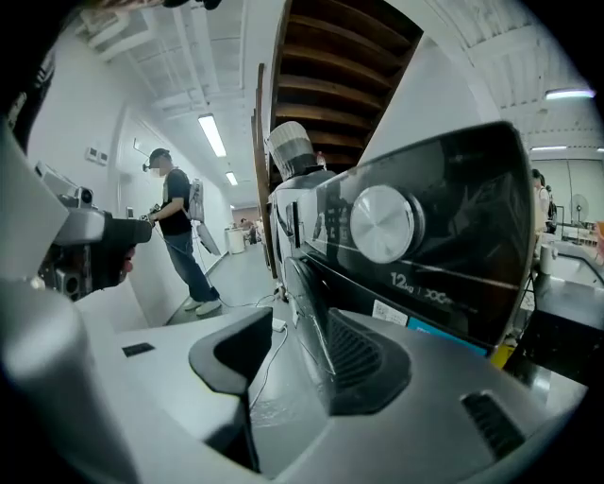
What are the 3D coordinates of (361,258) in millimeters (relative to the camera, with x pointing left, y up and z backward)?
(-64, -20, -147)

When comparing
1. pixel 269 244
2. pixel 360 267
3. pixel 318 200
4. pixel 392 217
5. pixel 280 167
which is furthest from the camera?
pixel 269 244

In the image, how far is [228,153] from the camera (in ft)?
9.16

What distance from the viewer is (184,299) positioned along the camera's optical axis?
4.697 ft

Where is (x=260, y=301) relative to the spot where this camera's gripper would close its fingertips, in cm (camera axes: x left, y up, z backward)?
(45.0, -60.4, -132.9)

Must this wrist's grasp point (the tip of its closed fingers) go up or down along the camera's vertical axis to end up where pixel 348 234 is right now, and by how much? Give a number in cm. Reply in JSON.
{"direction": "up", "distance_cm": 5.9}

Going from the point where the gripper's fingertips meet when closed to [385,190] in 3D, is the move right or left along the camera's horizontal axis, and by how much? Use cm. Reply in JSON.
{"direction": "right", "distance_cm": 7.4}

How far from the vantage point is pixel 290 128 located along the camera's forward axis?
91.6 cm

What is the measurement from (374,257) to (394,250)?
0.02 m

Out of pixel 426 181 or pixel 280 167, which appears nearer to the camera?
pixel 426 181

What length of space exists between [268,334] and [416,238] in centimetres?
12.5

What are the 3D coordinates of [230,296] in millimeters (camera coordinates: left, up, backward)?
(895, -701, -1604)

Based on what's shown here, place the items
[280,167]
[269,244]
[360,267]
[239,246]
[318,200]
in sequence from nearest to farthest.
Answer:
[360,267]
[318,200]
[280,167]
[269,244]
[239,246]

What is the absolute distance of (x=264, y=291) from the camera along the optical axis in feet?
5.36

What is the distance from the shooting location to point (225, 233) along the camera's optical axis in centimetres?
408.4

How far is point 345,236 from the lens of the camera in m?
0.17

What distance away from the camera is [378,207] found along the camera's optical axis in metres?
0.11

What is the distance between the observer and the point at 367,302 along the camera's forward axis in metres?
0.15

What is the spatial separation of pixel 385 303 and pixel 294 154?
112.4 cm

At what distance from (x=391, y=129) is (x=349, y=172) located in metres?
1.81

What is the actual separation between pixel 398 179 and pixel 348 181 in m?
0.07

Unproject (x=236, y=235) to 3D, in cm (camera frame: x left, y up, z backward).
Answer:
(210.5, 14.1, -430.3)

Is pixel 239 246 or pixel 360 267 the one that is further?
pixel 239 246

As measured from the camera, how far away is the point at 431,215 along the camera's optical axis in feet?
0.24

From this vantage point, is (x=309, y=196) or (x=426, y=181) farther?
(x=309, y=196)

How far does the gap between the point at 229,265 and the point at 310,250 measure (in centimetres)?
312.1

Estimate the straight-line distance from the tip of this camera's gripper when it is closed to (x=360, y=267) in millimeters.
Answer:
88
